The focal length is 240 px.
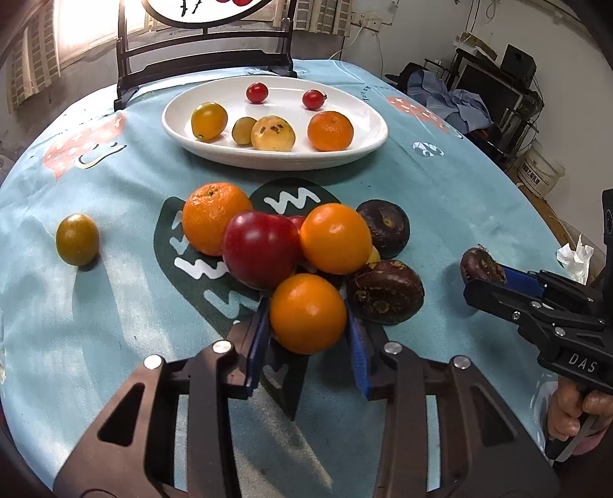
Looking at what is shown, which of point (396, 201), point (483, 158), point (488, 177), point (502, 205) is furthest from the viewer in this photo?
point (483, 158)

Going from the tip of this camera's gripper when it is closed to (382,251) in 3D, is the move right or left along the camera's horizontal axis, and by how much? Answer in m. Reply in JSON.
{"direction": "right", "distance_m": 0.051}

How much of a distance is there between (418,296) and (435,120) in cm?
42.1

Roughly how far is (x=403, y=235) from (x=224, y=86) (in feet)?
1.020

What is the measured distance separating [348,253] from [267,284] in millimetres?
41

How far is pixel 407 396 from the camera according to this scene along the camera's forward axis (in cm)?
5.3

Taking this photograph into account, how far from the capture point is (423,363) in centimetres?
7.1

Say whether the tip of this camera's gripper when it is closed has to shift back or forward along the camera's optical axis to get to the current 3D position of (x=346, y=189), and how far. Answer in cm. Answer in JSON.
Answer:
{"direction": "forward", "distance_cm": 6.8}

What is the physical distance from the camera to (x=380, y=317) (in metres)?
0.117

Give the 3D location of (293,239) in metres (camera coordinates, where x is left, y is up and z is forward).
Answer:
(0.006, 0.002, 0.110)

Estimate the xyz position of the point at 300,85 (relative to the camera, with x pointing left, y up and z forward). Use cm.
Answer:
(1.0, 24.5, 30.7)

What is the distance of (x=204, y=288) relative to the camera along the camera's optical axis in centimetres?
12.6

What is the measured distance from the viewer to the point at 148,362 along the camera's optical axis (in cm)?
6.2

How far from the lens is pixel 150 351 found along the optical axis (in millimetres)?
98

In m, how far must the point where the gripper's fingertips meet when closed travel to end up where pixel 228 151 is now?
0.116

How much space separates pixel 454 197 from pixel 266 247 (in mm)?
227

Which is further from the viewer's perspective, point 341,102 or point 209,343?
point 341,102

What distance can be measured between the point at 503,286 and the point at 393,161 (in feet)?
0.612

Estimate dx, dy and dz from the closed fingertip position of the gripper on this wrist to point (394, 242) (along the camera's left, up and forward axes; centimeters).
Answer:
(-6.0, 3.5, 2.1)

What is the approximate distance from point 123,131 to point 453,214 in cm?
41.4

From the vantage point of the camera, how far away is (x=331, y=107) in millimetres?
299

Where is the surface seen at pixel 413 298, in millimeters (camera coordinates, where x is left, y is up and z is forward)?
(-56, -29, 111)

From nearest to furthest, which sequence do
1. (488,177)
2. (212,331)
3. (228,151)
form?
(212,331) < (228,151) < (488,177)

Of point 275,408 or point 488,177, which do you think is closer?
point 275,408

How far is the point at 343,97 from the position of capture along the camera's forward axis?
29.5 cm

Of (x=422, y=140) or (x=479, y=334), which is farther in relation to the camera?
(x=422, y=140)

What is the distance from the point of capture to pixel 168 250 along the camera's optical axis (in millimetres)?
137
